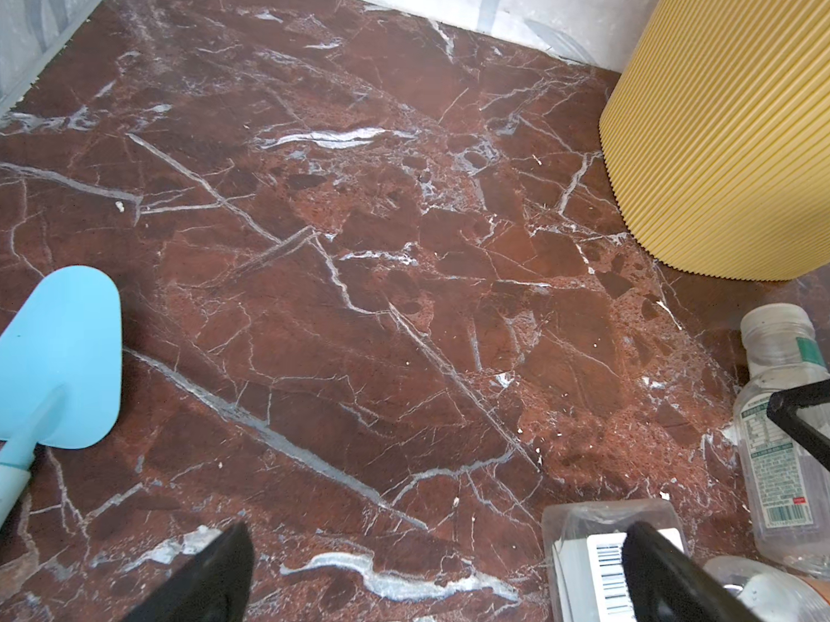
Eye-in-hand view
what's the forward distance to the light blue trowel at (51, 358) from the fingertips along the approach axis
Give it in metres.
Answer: 0.11 metres.
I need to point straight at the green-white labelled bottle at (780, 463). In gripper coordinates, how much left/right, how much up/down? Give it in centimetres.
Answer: 21 centimetres right; 8 centimetres down.
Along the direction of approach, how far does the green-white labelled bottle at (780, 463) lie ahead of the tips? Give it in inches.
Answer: 4 inches.
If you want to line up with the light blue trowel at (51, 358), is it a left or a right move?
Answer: Left.
